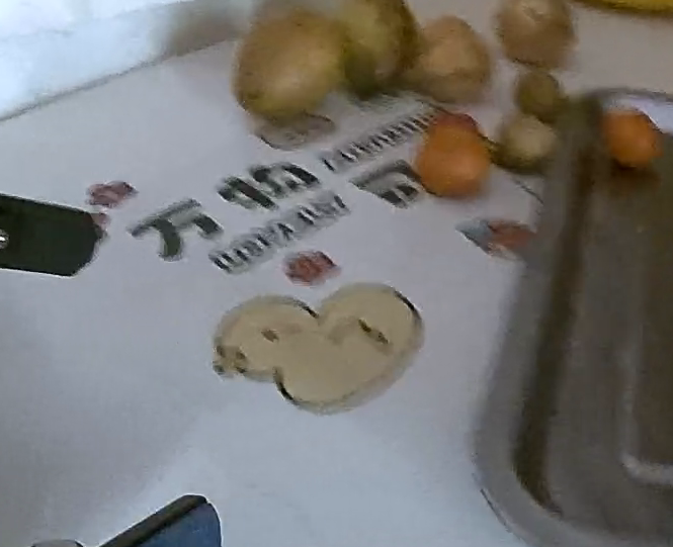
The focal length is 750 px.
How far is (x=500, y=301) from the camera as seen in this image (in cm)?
27.1

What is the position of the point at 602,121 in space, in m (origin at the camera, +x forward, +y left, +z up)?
(0.378, -0.139, 0.082)

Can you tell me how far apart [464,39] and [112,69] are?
210mm

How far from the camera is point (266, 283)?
282 millimetres

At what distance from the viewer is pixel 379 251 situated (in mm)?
296

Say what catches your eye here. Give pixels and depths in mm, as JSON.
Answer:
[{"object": "small orange", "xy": [631, 137], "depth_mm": 333}]

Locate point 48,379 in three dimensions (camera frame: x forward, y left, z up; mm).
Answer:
(246, 100, -35)

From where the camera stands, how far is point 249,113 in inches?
15.44

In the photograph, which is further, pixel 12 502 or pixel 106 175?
pixel 106 175

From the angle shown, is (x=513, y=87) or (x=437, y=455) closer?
(x=437, y=455)

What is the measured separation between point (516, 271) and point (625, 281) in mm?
42

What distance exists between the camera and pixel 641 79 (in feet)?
1.43

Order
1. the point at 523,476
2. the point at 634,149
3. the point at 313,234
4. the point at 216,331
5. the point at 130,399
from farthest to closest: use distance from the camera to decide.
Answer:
the point at 634,149 → the point at 313,234 → the point at 216,331 → the point at 130,399 → the point at 523,476

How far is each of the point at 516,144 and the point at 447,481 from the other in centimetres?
18.0

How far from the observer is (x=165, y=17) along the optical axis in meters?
0.44

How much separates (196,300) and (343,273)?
2.20 inches

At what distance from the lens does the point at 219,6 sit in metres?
0.46

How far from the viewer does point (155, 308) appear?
27.2 centimetres
